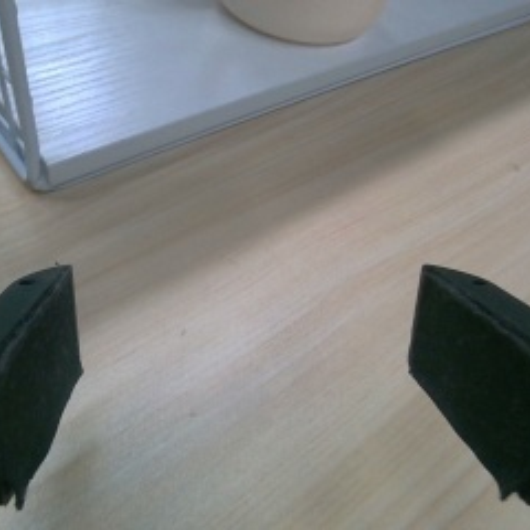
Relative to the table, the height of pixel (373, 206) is 0 cm.
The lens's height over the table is 13 cm.
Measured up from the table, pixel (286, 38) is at 2 cm.
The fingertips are 3 cm off the table.
